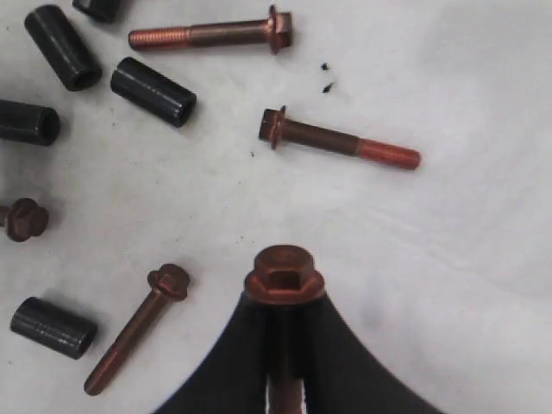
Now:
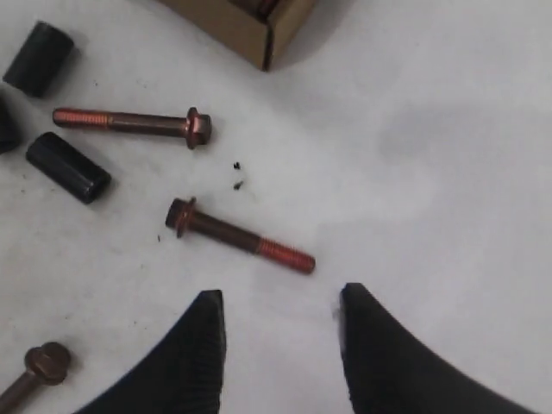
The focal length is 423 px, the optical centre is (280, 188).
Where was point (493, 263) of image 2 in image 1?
out of view
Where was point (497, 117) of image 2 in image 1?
out of view
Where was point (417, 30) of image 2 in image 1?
out of view
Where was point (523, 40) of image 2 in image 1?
out of view
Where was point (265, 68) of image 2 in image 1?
out of view
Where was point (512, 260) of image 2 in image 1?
out of view
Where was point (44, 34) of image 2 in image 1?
out of view
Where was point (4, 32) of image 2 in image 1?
out of view
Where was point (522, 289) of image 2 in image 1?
out of view
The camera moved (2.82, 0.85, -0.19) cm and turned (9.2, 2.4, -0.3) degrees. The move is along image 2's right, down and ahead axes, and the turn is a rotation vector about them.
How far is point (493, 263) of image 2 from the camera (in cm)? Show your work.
In image 1: out of view, so can't triangulate
Depth by eye ≈ 19.9 cm
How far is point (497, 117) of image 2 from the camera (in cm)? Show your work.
In image 1: out of view, so can't triangulate
Depth by eye ≈ 20.7 cm
